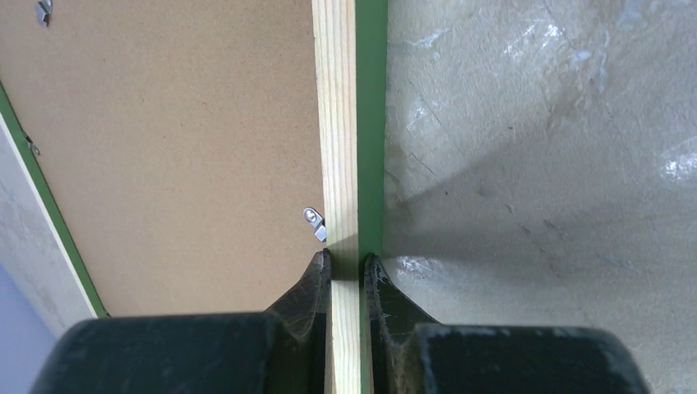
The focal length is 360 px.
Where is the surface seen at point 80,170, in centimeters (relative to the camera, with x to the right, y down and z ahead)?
(-22.3, -2.3, 29.2)

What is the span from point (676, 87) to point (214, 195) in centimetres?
20.0

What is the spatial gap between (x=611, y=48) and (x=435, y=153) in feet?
0.184

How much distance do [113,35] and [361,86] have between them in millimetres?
164

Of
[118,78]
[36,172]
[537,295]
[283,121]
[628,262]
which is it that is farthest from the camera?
[36,172]

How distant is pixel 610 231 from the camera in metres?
0.105

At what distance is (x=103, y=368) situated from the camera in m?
0.030

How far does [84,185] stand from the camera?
0.985 feet

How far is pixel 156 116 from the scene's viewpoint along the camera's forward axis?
203 mm

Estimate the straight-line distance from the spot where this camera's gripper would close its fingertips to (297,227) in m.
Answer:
0.040

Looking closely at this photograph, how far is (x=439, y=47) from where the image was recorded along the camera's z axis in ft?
0.362

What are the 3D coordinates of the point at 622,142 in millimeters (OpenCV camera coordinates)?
(74, -15, 95)

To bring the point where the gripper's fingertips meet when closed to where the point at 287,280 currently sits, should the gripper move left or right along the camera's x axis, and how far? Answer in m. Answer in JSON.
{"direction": "left", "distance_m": 0.034}

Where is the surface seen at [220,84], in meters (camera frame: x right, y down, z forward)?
(-0.060, -0.053, 0.165)

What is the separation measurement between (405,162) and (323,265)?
0.159ft

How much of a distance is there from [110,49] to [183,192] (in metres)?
0.089

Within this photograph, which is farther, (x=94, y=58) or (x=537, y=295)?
(x=94, y=58)

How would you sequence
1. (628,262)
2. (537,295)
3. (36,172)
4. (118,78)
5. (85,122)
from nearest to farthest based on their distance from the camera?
(628,262) → (537,295) → (118,78) → (85,122) → (36,172)

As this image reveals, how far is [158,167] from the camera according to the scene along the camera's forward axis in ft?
0.739

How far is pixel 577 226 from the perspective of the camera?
0.109m

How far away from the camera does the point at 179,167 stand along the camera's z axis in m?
0.212

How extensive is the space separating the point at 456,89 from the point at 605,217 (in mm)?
59

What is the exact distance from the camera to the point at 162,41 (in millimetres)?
174

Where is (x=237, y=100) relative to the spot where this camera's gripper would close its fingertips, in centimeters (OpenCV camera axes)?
(-5.0, -7.1, 1.6)

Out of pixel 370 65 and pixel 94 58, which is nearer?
pixel 370 65

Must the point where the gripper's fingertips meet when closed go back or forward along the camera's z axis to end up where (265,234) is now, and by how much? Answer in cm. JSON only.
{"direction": "forward", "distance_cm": 4.6}

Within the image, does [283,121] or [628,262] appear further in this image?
[283,121]
